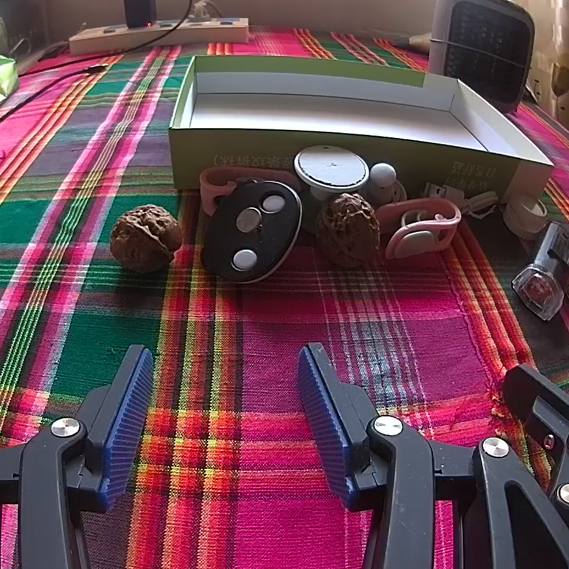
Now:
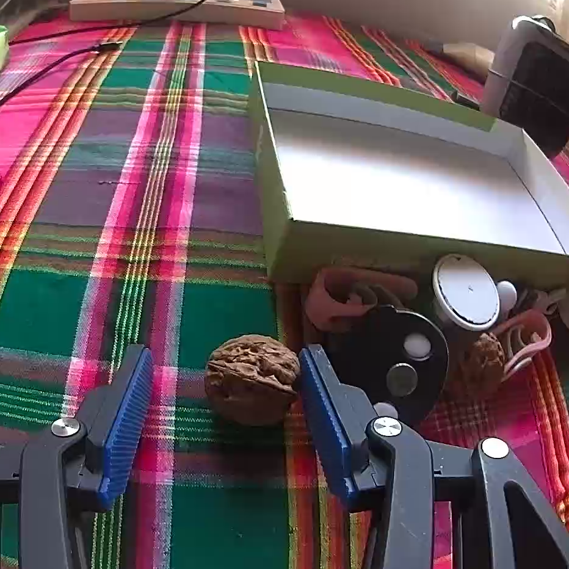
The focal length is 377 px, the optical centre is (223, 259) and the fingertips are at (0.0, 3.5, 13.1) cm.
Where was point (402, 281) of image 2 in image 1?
[280, 173]
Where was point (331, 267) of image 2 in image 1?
[215, 166]
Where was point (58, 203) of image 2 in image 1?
[41, 164]
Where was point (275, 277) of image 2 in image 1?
[179, 184]
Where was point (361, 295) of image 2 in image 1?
[241, 184]
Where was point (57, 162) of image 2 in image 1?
[45, 142]
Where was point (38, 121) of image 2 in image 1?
[36, 121]
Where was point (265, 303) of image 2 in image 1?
[171, 203]
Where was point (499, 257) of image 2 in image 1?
[390, 152]
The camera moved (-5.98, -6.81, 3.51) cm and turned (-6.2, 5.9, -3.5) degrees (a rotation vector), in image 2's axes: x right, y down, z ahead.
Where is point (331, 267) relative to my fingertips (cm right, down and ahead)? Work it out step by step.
Same point in image 1: (215, 166)
Lens distortion: small
With the camera's turn undone = (215, 166) rotated by (6.2, -5.9, 3.5) degrees = (182, 119)
Parallax in x = 182 - 331 = -149 px
Pixels from centre = 182 - 223 = -41 px
Depth = (focal length · move right - pixels from centre · move ahead) / parallax = (377 · (-5.98) - (-41) · 3.51) / (-149) = (-2254.46 - (-143.91)) / (-149) = -2110.55 / (-149) = 14.2 cm
Right of the camera = (x - centre x) · depth / focal length = (331 - 223) · 14.2 / 377 = 4.1 cm
Down from the camera = (y - centre y) · depth / focal length = (267 - 259) · 14.2 / 377 = 0.3 cm
Offset = (right, down, depth) - fingertips = (4.1, 0.3, 14.2) - (0.0, 3.5, 13.1) = (4.1, -3.2, 1.1) cm
If I closed now, would that point be between the fingertips? no
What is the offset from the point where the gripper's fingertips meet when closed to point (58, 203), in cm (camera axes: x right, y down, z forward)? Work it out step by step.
Same point in image 1: (41, 164)
Lens distortion: too large to triangulate
Depth ≈ 16.9 cm
Right of the camera ≈ -8.0 cm
Down from the camera ≈ -2.7 cm
Offset = (right, down, depth) - fingertips = (-8.0, -2.7, 16.9) - (0.0, 3.5, 13.1) = (-8.0, -6.2, 3.8) cm
If I closed now, would that point be between the fingertips? no
